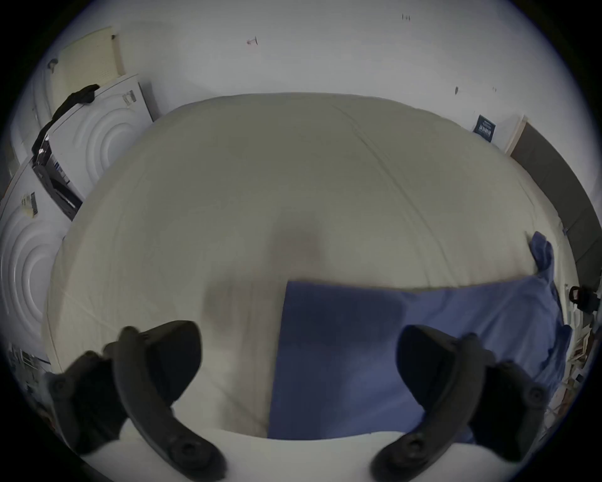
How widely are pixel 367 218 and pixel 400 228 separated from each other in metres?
0.040

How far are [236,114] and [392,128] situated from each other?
1.321 ft

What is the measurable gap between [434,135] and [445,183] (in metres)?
0.262

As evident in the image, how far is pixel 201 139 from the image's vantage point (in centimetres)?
30.7

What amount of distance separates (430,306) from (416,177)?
195 millimetres

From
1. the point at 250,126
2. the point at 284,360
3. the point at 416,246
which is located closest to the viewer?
the point at 284,360

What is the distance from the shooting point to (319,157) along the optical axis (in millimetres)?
243

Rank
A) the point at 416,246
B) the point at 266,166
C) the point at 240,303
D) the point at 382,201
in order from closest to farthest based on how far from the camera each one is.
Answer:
the point at 240,303 → the point at 416,246 → the point at 382,201 → the point at 266,166

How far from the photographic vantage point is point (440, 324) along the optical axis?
117 mm

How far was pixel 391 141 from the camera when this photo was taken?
0.288m

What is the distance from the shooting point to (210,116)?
40.3 centimetres

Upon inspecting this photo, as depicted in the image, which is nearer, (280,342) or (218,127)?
(280,342)

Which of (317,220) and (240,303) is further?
(317,220)

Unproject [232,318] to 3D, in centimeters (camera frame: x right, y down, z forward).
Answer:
(-5.7, 6.4, 13.1)

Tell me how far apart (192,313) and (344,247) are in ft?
0.506

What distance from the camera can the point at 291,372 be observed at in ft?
0.359

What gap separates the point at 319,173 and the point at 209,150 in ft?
0.708

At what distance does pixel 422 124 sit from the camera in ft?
1.277

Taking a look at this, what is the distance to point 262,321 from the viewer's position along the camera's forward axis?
131 mm

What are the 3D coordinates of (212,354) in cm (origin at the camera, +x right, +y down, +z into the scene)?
(-7.2, 9.2, 11.5)

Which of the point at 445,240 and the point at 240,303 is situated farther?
the point at 445,240

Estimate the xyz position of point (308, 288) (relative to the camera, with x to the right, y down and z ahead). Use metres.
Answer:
(0.006, 0.039, 0.144)

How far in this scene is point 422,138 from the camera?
0.316m
